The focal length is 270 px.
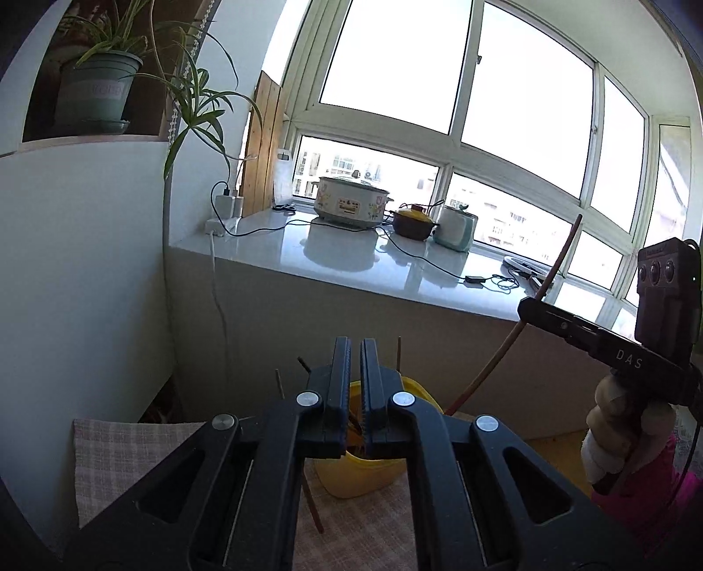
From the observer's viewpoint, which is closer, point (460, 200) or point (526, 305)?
point (526, 305)

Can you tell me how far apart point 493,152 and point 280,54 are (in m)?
1.012

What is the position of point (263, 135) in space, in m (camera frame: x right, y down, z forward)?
(-0.271, -0.441, 0.723)

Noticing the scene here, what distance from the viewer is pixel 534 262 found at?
1.195 m

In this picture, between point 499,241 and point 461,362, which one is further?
point 499,241

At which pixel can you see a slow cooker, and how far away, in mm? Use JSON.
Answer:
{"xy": [352, 203], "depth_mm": 852}

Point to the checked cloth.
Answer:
(123,457)

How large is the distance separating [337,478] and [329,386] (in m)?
0.246

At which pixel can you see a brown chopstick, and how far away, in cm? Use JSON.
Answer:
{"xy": [312, 505], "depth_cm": 24.9}

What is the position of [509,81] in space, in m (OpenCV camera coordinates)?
(0.768, -0.956, 0.876)

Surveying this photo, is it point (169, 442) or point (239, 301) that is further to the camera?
point (239, 301)

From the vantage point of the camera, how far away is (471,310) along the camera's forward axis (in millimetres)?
472

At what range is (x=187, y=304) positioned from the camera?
47.1 centimetres

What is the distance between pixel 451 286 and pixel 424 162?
713 mm

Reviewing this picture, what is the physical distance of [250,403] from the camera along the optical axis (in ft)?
1.820

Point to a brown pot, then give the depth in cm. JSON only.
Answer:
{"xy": [413, 224], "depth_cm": 96.1}

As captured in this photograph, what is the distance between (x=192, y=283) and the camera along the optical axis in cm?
45.4

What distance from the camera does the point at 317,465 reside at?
11.35 inches

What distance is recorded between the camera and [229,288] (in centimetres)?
45.5

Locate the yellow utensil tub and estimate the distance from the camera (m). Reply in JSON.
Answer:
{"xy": [365, 477], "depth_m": 0.228}

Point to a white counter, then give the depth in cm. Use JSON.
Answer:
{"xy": [352, 259], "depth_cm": 58.8}

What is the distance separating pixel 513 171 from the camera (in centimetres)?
104.0

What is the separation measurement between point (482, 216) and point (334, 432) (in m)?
1.308
